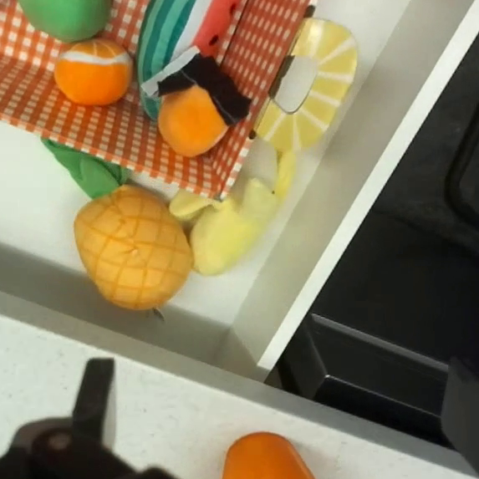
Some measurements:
is the pineapple located at x=134, y=247 thinner than 4 cm across -> No
Report the depth value at the basket located at x=12, y=96. I need it in centimeters. -> Around 40.7 cm
Report the depth value at the pineapple located at x=134, y=247. I need it in centimeters. -> Around 45.5 cm
